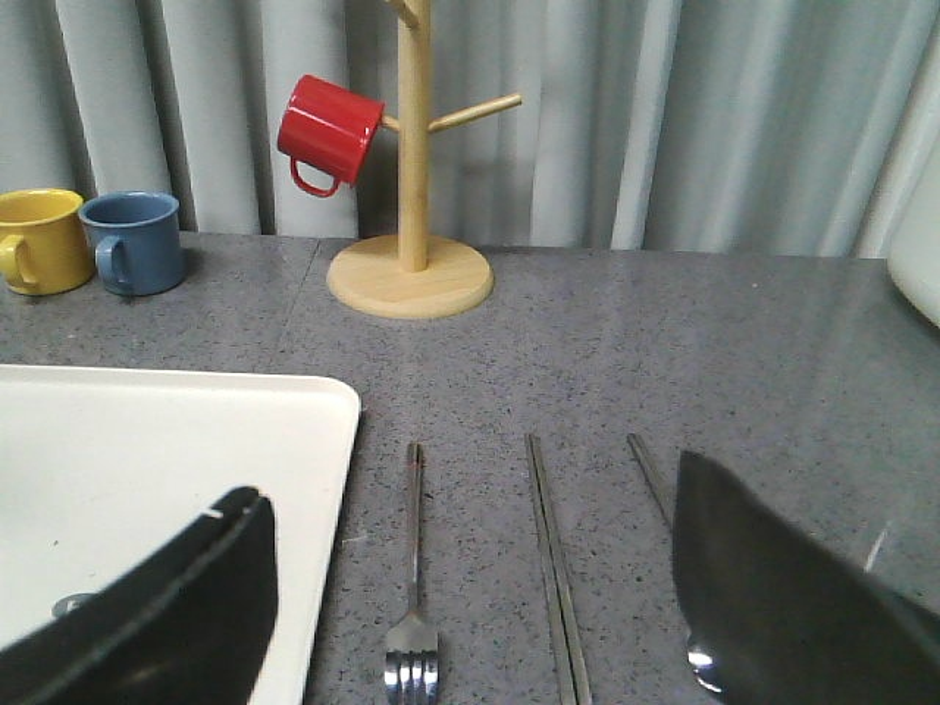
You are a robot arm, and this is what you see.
<question>What is the real-world size of the blue mug at (x=132, y=226) at its longest? (in inches) Roughly is fine.</question>
<answer>Around 4 in, longest side.</answer>
<question>How much distance separates the camera from the red mug at (x=328, y=124)? (in inches) Roughly is fine.</question>
<answer>Roughly 22 in from the viewpoint.</answer>
<question>What's the depth of the blue mug at (x=132, y=226) in this frame? (in inches) Roughly is fine.</question>
<answer>Maybe 23 in.</answer>
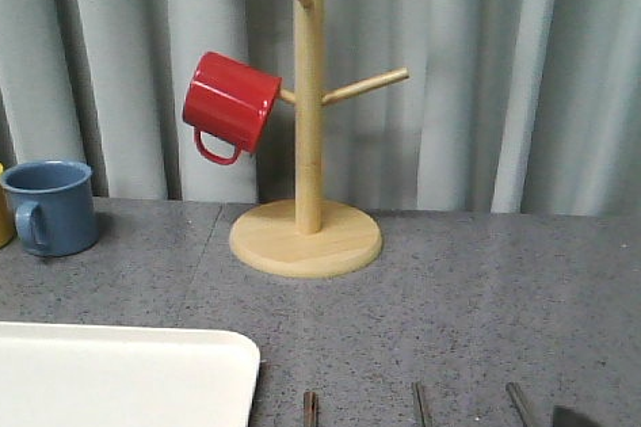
<question>How much distance separates the camera from the blue mug at (x=50, y=199)? (in inches) Roughly is fine.</question>
<answer>Roughly 23 in from the viewpoint.</answer>
<question>What's the depth of the red mug at (x=231, y=98) in this frame? (in inches) Roughly is fine.</question>
<answer>Maybe 22 in.</answer>
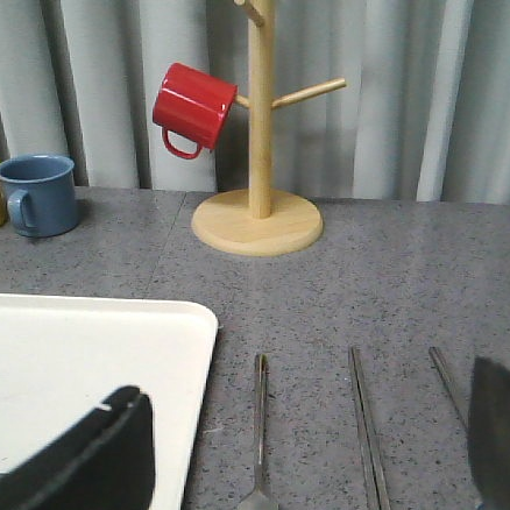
<question>How much distance separates the camera from the tray? (in inches) Roughly is fine.</question>
<answer>Roughly 17 in from the viewpoint.</answer>
<question>What's the depth of the blue mug at (x=36, y=183) in this frame? (in inches) Roughly is fine.</question>
<answer>Maybe 23 in.</answer>
